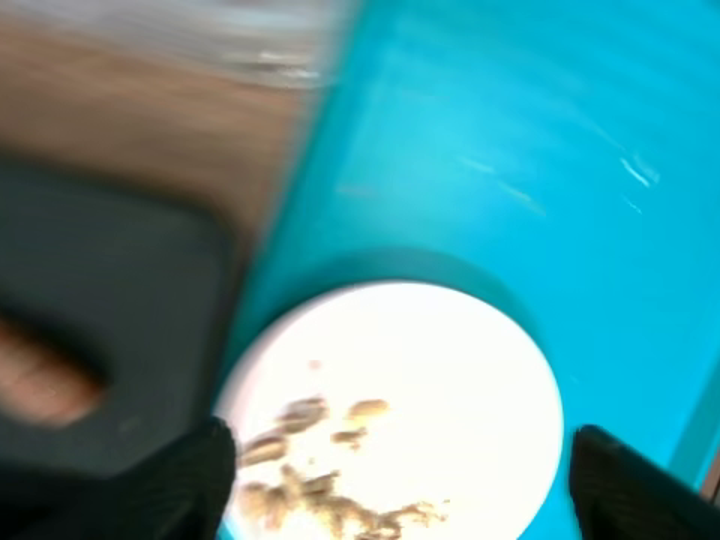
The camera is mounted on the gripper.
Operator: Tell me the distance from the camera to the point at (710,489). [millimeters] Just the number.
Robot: 314
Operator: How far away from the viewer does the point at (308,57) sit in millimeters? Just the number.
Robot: 236
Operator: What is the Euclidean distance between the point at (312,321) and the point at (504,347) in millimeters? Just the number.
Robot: 103
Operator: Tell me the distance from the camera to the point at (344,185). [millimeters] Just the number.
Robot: 252
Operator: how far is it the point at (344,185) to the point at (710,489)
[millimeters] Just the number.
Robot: 324
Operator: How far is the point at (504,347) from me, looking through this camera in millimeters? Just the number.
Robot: 257
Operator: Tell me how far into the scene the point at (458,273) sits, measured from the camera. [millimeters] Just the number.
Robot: 266
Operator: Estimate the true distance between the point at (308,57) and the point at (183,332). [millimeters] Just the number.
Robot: 150
